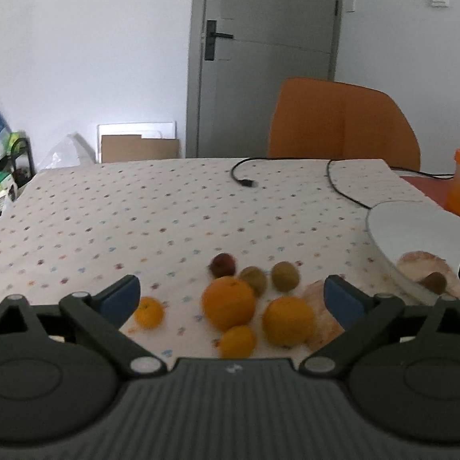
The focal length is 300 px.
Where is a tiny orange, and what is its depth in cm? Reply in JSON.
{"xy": [149, 312], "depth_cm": 20.4}
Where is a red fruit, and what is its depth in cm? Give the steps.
Pixel: (223, 265)
Opposite edges: (208, 267), (236, 263)
Size in pixels = √((236 - 208)² + (267 - 263)²) = 28 px
Actual size ≈ 2.5 cm
Distance = focal length · actual size / size in pixels = 300 · 2.5 / 28 = 26.8 cm
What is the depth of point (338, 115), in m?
0.763
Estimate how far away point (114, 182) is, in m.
0.433
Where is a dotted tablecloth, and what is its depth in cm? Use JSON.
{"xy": [157, 221], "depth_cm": 34.5}
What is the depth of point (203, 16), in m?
1.355
